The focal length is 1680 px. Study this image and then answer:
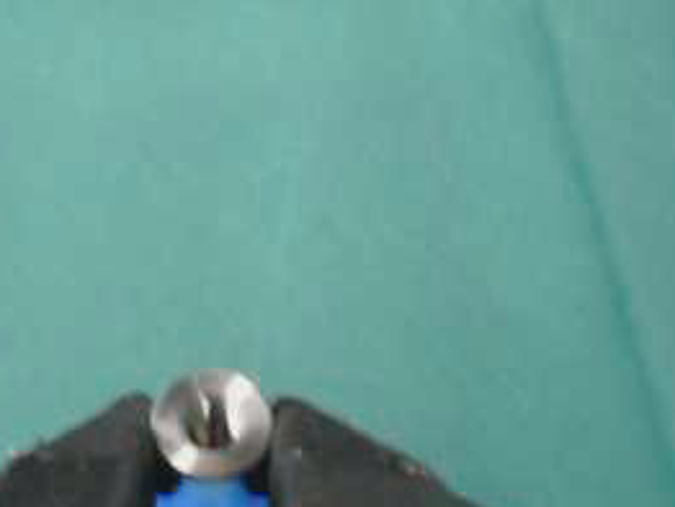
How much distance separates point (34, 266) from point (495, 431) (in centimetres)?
8.6

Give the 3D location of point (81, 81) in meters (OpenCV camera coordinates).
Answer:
(-0.048, -0.033, 0.317)

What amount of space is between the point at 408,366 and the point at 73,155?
0.242 feet

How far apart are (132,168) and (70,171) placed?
11mm

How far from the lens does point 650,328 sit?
0.297 meters

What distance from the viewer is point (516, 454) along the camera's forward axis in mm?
282

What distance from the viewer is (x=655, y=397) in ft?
0.950

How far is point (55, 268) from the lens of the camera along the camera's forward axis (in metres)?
0.295

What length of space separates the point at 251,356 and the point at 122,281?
2.7cm

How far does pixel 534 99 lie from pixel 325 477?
20.3 cm

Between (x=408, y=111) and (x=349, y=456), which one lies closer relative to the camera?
(x=349, y=456)

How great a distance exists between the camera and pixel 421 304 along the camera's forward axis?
296mm

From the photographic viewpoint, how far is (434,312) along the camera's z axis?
0.295m

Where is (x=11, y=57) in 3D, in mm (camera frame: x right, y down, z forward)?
(-62, -37, 318)

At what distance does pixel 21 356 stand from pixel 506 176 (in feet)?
0.309

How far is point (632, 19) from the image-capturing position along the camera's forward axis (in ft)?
1.090

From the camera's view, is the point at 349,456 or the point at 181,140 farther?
the point at 181,140

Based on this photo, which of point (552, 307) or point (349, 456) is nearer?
point (349, 456)

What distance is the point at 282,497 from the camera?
0.433 ft

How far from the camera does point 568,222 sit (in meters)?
0.307

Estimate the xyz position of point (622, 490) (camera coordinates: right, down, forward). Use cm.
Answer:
(4.7, 3.9, 28.0)
